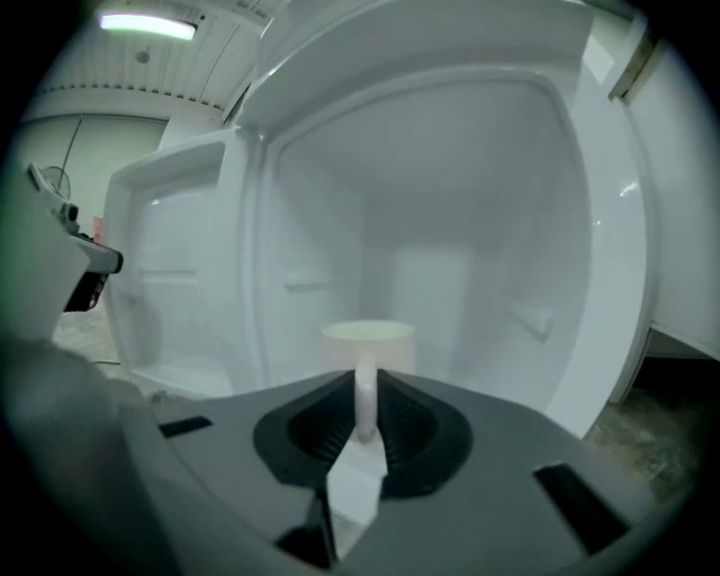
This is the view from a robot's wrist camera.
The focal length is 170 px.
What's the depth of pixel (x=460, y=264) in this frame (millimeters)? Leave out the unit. 201
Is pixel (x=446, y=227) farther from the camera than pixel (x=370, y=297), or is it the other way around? pixel (x=370, y=297)
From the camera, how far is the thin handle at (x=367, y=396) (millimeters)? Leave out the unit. 98
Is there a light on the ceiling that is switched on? Yes, a long ceiling light is glowing.
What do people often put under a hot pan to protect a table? A trivet or heat mat
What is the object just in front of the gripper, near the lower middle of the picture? It is a pale cup or mug with a handle.
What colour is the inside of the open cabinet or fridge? White
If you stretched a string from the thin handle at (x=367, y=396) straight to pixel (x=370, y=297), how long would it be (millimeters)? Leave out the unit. 189
